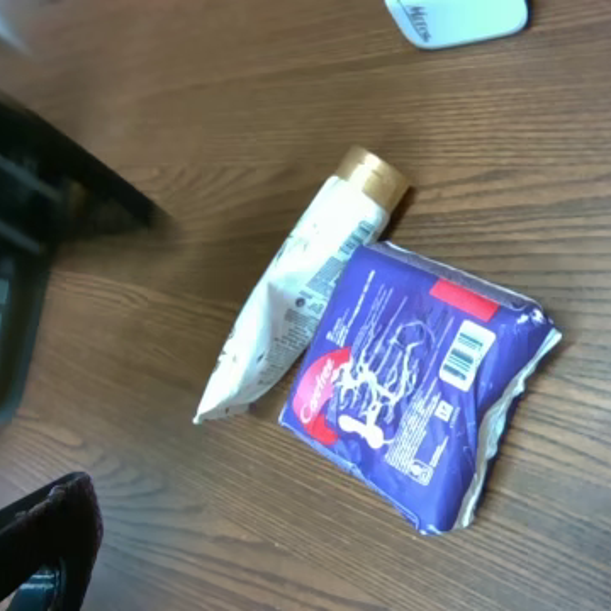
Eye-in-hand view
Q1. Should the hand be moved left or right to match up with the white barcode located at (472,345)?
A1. Right

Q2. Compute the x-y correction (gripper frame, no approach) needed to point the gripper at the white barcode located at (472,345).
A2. 56 millimetres right, 65 millimetres down

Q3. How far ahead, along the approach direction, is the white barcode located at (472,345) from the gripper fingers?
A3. 175 millimetres

